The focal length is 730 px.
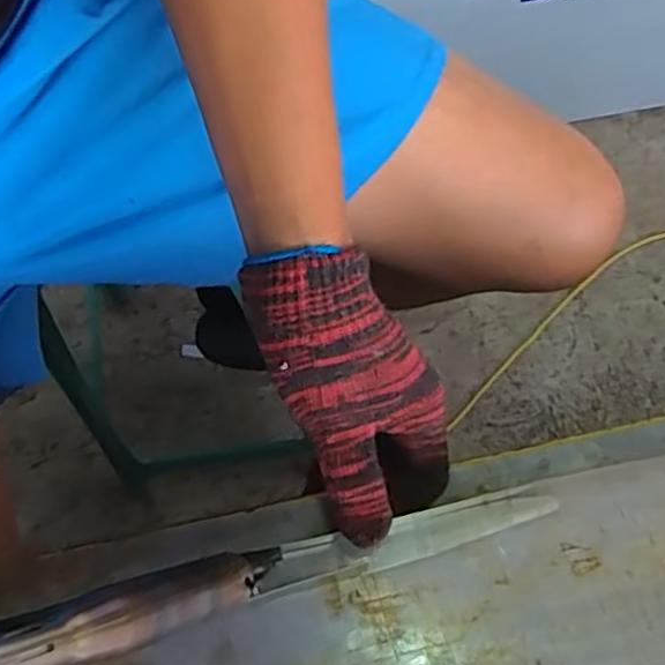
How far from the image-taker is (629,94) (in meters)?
1.25

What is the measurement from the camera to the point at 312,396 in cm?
32.0

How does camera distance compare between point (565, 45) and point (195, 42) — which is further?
point (565, 45)

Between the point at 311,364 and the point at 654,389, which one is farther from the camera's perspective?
the point at 654,389

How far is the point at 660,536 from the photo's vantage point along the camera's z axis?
0.36m

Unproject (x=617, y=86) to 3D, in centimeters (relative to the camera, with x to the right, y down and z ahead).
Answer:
(47.7, -41.2, 124.5)

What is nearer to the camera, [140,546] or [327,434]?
[327,434]

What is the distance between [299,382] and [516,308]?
977mm

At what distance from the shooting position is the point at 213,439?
3.795 ft

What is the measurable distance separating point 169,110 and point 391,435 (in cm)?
23.2

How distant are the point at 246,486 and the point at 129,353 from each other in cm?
30.7

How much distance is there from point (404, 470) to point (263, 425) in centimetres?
84.4

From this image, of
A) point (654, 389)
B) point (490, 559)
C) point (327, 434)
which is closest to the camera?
point (327, 434)

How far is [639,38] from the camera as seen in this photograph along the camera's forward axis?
1217 millimetres

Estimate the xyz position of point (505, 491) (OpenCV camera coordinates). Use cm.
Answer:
(8.8, 8.1, 36.7)

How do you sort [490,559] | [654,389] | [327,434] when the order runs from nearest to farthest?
[327,434] → [490,559] → [654,389]

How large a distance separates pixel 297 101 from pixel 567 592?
26.5 centimetres

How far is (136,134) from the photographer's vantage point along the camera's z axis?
43.0cm

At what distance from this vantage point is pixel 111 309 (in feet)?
4.07

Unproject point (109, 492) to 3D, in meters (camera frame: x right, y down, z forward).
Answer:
(-0.350, 0.251, 1.120)

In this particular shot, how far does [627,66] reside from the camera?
1233 millimetres

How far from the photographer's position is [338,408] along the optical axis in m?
0.32

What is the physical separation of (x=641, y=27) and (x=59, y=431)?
3.739ft
